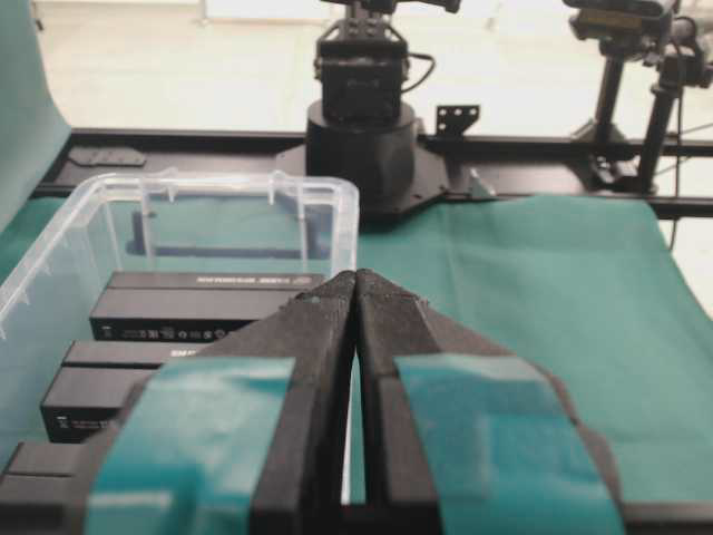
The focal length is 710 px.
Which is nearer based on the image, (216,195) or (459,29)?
(216,195)

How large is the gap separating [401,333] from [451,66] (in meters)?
3.117

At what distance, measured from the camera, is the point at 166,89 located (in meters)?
2.885

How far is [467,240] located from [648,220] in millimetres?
204

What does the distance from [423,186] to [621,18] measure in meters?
0.302

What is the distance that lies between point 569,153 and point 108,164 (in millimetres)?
606

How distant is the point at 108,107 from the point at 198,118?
0.385 meters

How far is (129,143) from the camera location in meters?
0.960

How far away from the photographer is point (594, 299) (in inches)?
26.20

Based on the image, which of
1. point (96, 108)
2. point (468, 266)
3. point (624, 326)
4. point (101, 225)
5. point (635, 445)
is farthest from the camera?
point (96, 108)

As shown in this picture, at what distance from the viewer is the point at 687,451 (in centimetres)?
8.8

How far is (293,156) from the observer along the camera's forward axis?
34.12 inches

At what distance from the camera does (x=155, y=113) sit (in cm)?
258.7

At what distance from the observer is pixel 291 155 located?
871 millimetres

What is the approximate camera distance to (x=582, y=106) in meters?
2.665

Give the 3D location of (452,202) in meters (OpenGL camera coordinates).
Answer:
(0.123, 0.069, -0.813)

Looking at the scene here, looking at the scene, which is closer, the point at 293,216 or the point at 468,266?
the point at 293,216

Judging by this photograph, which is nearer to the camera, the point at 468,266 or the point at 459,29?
the point at 468,266

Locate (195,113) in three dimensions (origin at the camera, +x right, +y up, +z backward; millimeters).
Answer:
(-548, 547, -2602)

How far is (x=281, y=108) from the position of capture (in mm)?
2728

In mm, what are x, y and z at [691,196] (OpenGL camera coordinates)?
(406, 77, -828)

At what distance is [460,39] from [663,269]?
9.494 ft

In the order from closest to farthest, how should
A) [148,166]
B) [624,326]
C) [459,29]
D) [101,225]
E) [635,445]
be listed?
[635,445]
[624,326]
[101,225]
[148,166]
[459,29]
